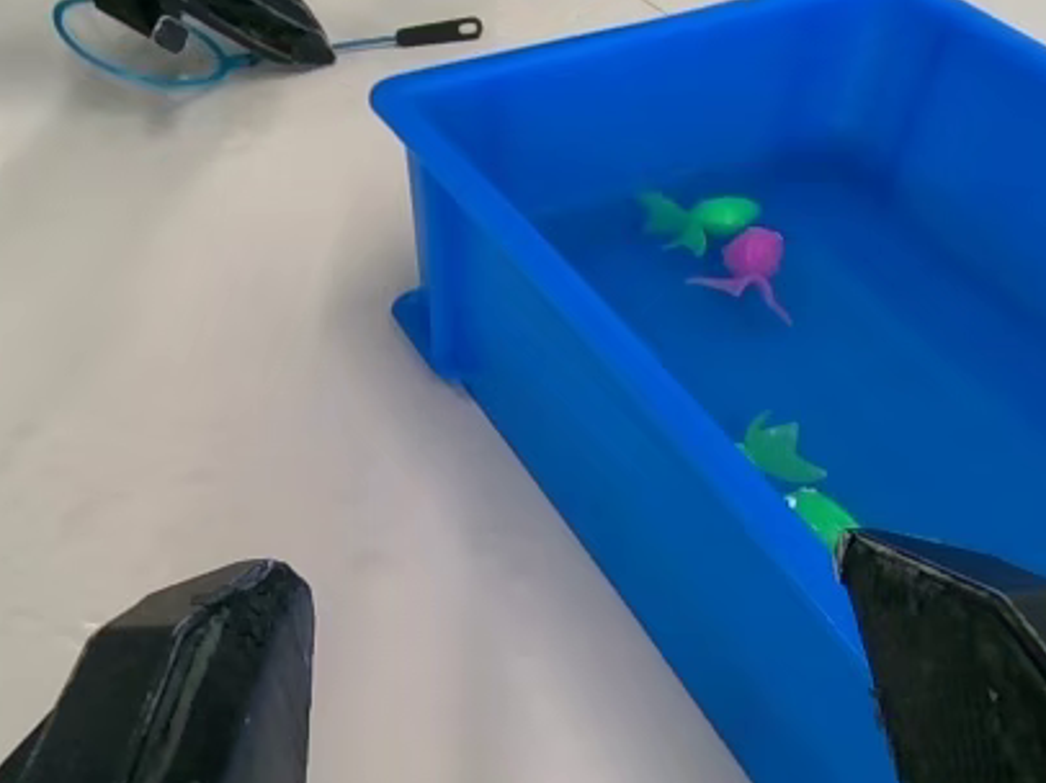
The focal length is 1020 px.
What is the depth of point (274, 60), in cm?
45.9
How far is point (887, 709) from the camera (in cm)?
9.2
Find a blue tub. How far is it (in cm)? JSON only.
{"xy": [848, 106], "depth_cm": 36.3}
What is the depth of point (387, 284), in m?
0.370
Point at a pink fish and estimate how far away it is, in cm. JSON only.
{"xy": [751, 256], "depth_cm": 34.4}
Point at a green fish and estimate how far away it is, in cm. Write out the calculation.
Pixel: (717, 217)
Edges: (649, 222), (746, 228)
Span in the image = √((746 - 649)² + (228 - 222)²) = 97 px
Actual span ≈ 3.4 cm
Depth = focal length × actual span / span in the image = 1020 × 3.4 / 97 = 35.8 cm
